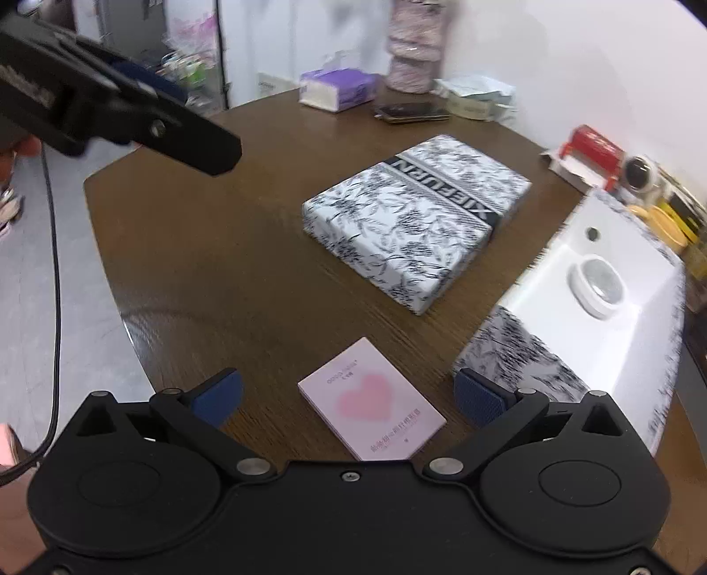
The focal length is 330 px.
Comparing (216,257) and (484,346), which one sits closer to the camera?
(484,346)

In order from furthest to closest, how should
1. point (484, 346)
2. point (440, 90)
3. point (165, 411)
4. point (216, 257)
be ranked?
point (440, 90) > point (216, 257) > point (484, 346) > point (165, 411)

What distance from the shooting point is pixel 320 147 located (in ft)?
1.523

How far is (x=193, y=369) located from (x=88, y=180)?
502mm

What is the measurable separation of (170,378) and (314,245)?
0.645 ft

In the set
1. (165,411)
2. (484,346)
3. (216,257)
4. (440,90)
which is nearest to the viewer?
(165,411)

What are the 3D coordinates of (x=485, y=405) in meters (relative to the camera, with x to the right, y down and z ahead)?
(0.044, 0.033, 0.103)

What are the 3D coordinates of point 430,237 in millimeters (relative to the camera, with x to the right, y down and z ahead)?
(71, -69, 308)

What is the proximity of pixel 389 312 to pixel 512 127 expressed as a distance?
23.29 inches

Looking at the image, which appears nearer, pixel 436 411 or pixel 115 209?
pixel 436 411

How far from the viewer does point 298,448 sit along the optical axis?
223 millimetres

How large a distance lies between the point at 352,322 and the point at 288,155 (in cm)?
30.3

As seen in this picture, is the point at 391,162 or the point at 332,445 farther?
the point at 391,162

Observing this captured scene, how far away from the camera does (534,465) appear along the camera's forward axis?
0.177 feet

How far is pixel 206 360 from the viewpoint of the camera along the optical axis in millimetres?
259

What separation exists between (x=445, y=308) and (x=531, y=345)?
13.2cm

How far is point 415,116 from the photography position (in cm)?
53.1

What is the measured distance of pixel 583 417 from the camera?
0.069 meters

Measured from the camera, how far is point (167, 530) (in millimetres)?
38

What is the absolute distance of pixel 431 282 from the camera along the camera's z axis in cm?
27.9

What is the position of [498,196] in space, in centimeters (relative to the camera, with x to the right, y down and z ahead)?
(17.0, -13.5, 35.7)

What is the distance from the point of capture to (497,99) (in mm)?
555

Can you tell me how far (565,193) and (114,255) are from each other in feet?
2.192
